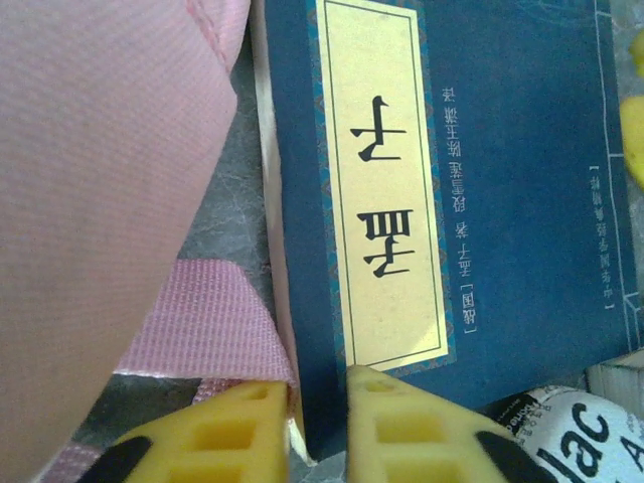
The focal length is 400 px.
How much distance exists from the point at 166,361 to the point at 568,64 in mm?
151

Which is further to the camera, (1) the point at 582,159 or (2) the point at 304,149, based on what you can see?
(1) the point at 582,159

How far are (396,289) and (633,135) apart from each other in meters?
0.117

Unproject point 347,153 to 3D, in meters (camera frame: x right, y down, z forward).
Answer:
(0.007, -0.022, 0.096)

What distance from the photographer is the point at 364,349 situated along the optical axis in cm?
9.6

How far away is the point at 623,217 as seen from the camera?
13.9 centimetres

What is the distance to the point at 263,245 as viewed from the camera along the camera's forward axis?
0.310 ft

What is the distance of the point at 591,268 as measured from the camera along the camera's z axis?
13.1 cm

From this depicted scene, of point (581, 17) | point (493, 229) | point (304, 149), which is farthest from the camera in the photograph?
point (581, 17)

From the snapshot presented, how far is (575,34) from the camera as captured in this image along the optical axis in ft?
0.439

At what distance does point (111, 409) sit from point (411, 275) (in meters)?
0.075

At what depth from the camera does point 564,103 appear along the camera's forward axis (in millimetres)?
130

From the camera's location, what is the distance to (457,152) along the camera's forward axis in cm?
11.0

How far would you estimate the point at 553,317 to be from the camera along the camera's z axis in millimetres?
123

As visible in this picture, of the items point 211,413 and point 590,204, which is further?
point 590,204

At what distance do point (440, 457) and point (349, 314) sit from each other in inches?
1.62

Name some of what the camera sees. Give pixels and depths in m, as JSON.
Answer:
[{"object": "blue book", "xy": [523, 201], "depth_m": 0.120}]

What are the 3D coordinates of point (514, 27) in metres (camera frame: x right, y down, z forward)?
(0.062, -0.067, 0.122)
